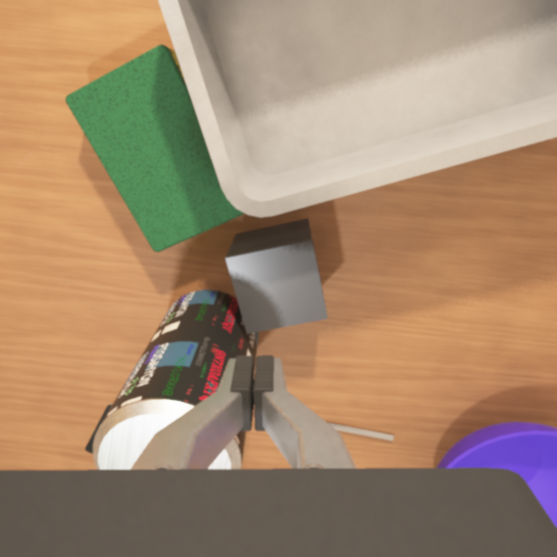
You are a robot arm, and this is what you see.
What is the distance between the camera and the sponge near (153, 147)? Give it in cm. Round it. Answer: In camera coordinates, the sponge near (153, 147) has a depth of 22 cm.
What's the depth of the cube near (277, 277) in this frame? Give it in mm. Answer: The cube near (277, 277) appears at a camera distance of 228 mm.
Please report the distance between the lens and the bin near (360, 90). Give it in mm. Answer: From the viewpoint of this photo, the bin near (360, 90) is 233 mm away.
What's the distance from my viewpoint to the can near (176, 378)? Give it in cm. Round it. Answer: In this image, the depth of the can near (176, 378) is roughly 19 cm.
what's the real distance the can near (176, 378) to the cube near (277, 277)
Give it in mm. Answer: The distance of the can near (176, 378) from the cube near (277, 277) is about 76 mm.
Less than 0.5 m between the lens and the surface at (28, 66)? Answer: Yes.
